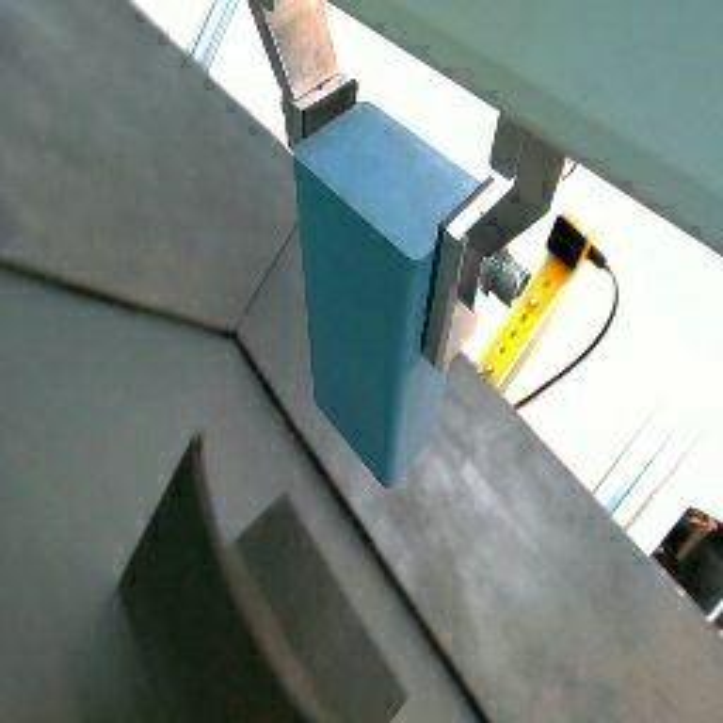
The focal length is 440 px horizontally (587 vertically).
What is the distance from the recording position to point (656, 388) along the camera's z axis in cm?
50.3

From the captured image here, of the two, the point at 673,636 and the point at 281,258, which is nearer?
the point at 673,636

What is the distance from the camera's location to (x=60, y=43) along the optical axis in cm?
34.1

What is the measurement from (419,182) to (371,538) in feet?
1.04

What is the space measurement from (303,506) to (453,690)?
0.16 meters

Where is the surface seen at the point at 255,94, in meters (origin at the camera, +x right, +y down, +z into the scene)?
(-0.188, -0.392, 0.851)

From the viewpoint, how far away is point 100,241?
14.38 inches

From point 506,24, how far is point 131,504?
0.857ft

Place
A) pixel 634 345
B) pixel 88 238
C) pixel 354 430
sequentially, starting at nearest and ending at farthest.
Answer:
pixel 354 430, pixel 88 238, pixel 634 345

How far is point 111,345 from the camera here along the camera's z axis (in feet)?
1.12

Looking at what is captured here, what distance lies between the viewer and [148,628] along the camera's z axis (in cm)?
20.4

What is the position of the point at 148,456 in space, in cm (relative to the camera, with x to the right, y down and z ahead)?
(-13.5, 4.5, 29.1)

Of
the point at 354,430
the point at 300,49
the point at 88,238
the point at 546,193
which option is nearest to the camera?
the point at 546,193

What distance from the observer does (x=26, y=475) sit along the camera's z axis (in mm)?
221

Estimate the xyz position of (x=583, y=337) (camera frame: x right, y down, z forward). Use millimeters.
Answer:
(287, -25, 548)

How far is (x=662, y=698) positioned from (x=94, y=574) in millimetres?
420

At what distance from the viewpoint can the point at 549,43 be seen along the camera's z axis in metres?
0.06

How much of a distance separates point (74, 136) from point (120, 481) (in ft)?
0.73

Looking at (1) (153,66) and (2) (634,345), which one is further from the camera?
(2) (634,345)

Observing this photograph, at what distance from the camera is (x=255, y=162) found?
52.7cm

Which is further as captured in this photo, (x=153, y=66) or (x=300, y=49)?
(x=153, y=66)

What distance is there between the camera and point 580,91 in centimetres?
6.2

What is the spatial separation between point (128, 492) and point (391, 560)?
0.22 metres
